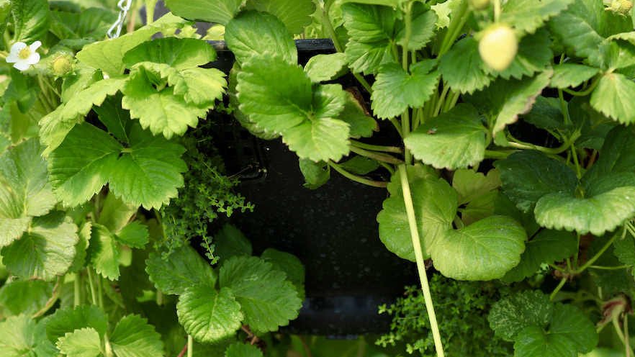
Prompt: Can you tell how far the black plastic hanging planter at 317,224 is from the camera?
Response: Estimated at 95.0 centimetres.

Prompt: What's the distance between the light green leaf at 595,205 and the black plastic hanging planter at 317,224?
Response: Approximately 22.0 centimetres.

